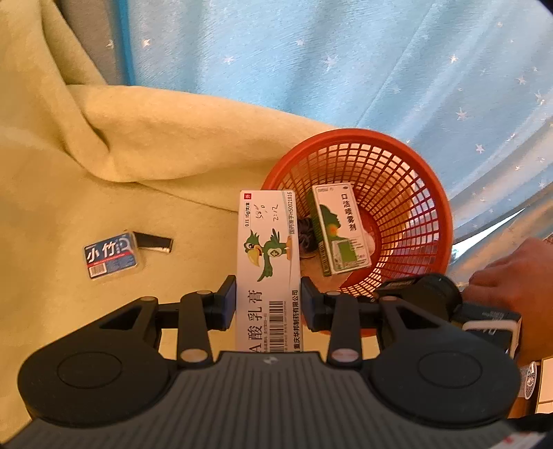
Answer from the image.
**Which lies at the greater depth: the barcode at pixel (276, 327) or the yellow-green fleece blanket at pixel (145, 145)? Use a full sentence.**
Of the barcode at pixel (276, 327) and the yellow-green fleece blanket at pixel (145, 145), the one sitting further away is the yellow-green fleece blanket.

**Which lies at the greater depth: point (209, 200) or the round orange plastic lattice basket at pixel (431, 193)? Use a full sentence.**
Of point (209, 200) and the round orange plastic lattice basket at pixel (431, 193), the one sitting further away is point (209, 200).

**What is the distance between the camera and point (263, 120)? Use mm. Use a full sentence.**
The distance from the camera to point (263, 120) is 303 millimeters.

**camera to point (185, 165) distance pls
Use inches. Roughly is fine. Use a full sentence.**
Point (185, 165) has a depth from the camera of 13 inches.

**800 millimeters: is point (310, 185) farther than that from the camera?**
No.

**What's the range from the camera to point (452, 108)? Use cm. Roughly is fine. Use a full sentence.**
Seen from the camera, point (452, 108) lies at a depth of 40 centimeters.

